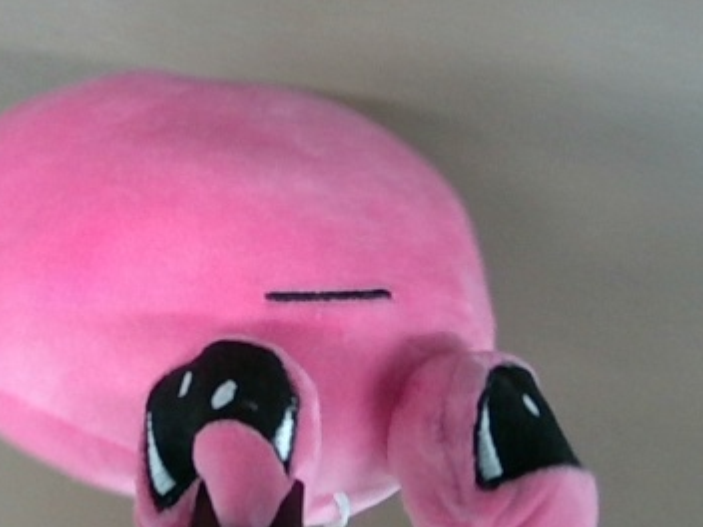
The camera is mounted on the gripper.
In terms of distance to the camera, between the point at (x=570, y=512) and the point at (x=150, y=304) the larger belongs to the point at (x=150, y=304).
